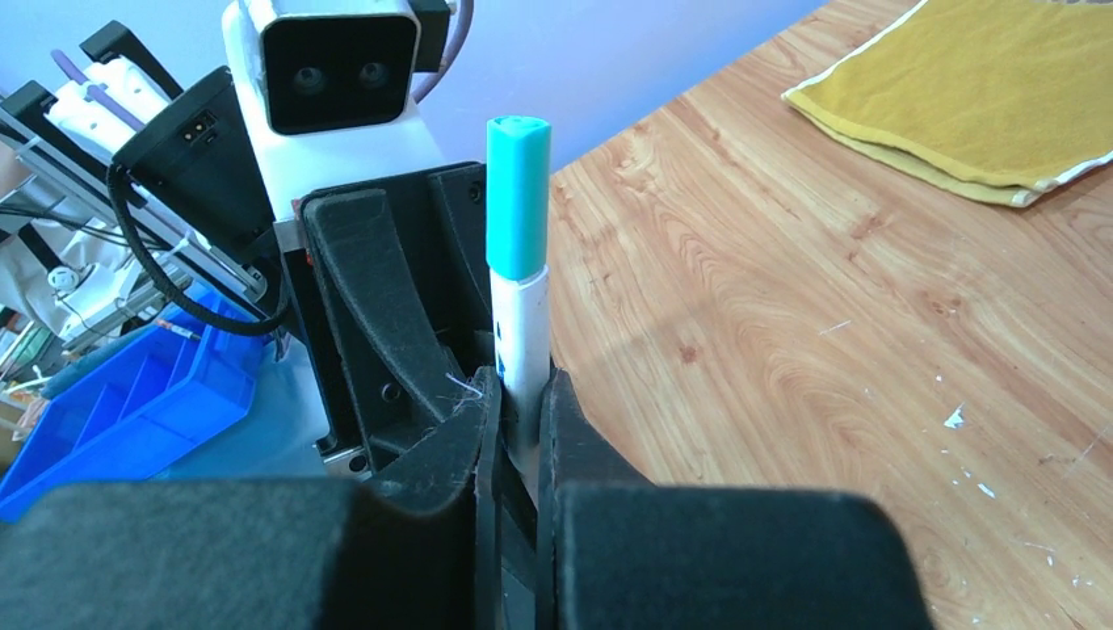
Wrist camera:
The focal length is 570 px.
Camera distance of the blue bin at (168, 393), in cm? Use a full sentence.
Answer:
In this image, the depth of the blue bin at (168, 393) is roughly 62.6 centimeters.
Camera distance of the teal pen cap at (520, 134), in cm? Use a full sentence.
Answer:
In this image, the depth of the teal pen cap at (520, 134) is roughly 10.1 centimeters.
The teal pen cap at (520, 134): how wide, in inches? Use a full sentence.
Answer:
In reality, the teal pen cap at (520, 134) is 0.5 inches wide.
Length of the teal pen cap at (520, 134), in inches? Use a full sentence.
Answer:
In the real world, the longest dimension of the teal pen cap at (520, 134) is about 1.2 inches.
